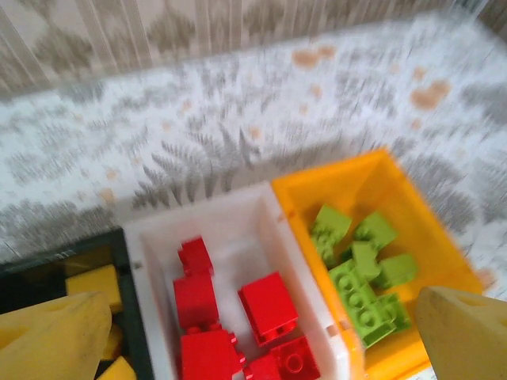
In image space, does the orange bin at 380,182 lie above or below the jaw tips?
In the picture, the orange bin at 380,182 is above the jaw tips.
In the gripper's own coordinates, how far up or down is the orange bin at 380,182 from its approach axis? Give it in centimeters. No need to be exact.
Move 5 centimeters down.
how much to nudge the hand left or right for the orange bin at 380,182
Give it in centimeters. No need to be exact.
Approximately 12 centimeters right.
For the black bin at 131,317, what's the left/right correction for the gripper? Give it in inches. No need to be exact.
For the black bin at 131,317: 3 inches left.
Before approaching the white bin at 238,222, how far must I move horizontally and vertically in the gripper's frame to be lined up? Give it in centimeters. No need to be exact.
You'd move 2 centimeters left and 7 centimeters down.
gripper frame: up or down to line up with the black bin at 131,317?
Move the gripper down.
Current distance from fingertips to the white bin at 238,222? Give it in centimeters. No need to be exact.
I'd put it at 18 centimeters.
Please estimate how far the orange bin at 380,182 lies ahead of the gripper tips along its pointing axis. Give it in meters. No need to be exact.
Still 0.20 meters.
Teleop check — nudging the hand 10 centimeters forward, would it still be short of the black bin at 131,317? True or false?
False
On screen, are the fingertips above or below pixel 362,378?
The fingertips appear above pixel 362,378 in the shot.
